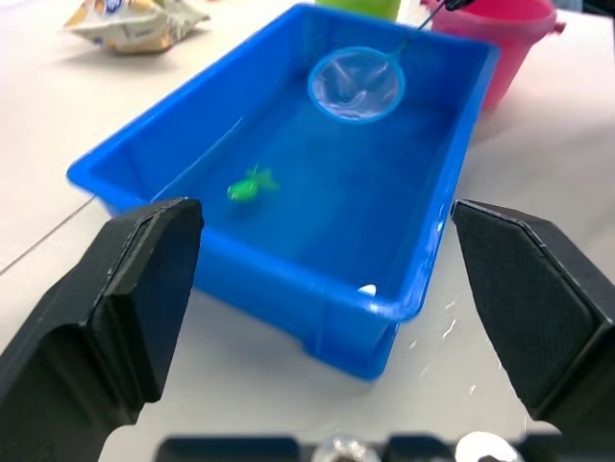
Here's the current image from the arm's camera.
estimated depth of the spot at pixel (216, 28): 48.6 cm
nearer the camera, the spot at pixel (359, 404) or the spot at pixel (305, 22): the spot at pixel (359, 404)
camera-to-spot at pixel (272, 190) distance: 26.6 cm
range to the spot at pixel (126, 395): 6.3 cm
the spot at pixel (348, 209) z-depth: 25.6 cm
